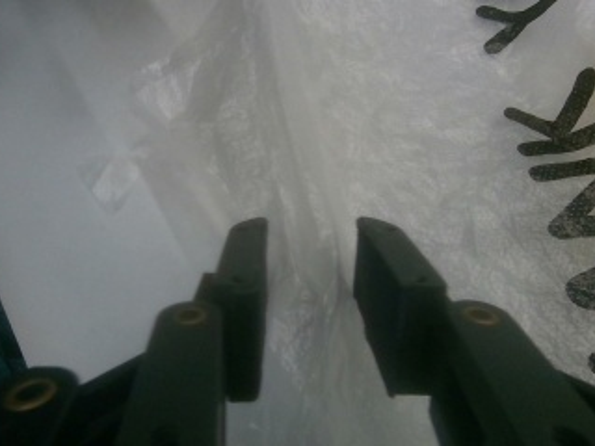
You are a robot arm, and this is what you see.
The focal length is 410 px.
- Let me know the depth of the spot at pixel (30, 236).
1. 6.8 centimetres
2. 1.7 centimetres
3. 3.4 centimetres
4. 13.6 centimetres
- 4.
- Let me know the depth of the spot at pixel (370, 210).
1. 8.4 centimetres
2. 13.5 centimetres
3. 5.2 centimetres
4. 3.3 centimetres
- 2.
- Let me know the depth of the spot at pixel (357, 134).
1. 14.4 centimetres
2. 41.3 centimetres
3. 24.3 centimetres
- 1.
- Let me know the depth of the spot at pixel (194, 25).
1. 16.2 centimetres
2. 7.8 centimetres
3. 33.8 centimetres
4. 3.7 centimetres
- 1.
